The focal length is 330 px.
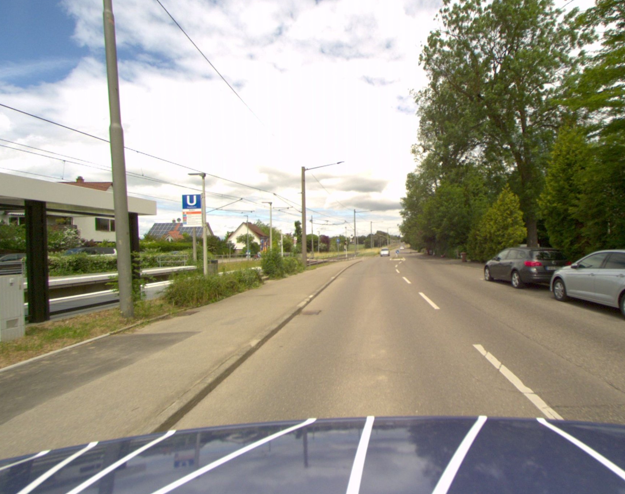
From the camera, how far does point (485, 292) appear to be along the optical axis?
34.9 ft

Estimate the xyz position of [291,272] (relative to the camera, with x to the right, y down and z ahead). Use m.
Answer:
(-1.06, 1.54, 20.68)

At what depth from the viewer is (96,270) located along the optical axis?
23703mm

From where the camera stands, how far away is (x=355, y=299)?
10.8m

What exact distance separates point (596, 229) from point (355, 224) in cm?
5255

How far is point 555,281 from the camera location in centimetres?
810

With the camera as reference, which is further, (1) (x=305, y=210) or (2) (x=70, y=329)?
(1) (x=305, y=210)

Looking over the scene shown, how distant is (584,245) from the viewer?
12538mm

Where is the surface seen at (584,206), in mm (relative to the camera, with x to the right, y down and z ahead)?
(10839, -1632, 11504)

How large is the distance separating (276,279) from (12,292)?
40.2 feet

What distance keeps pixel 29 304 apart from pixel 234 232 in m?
76.3

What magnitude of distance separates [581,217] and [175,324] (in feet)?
48.0

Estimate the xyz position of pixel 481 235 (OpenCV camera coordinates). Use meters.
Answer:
(14.41, -0.95, 26.07)

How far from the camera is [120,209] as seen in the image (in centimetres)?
765

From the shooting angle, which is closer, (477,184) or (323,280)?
(323,280)

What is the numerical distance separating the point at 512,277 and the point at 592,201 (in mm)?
4608

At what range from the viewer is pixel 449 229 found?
37.9 meters

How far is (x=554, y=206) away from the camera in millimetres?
13408

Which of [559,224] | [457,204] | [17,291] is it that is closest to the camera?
[17,291]

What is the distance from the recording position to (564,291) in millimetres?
7536

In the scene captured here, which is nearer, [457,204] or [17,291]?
[17,291]

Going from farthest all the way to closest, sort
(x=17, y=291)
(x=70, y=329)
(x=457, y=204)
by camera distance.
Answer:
(x=457, y=204) > (x=70, y=329) > (x=17, y=291)

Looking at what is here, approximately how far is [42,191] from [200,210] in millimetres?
5723
